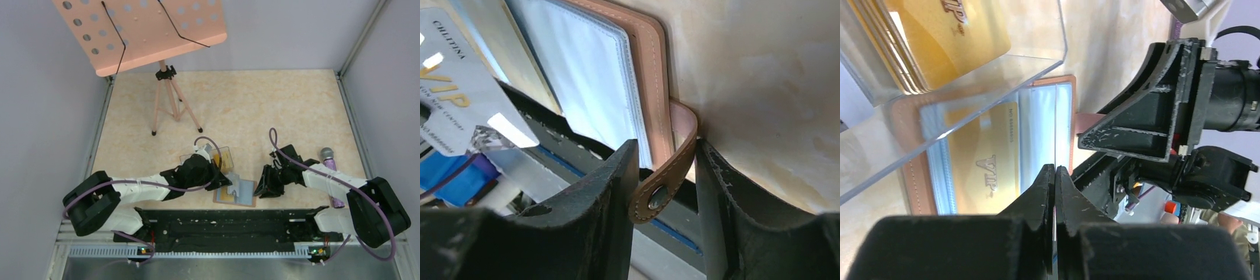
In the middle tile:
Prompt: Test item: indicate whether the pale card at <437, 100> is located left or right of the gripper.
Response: Left.

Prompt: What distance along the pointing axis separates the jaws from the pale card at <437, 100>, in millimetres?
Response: About 13 mm.

